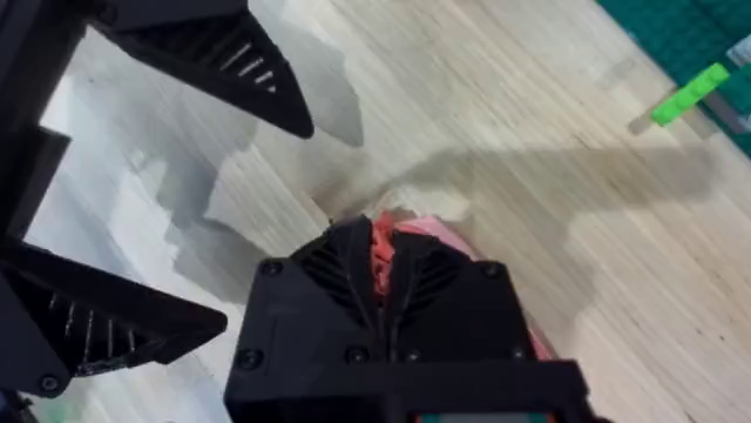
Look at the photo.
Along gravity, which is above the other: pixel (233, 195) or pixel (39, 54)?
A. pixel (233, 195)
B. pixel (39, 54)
B
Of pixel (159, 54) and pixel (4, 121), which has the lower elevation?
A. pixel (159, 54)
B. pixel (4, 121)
A
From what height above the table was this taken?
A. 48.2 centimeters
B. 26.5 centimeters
B
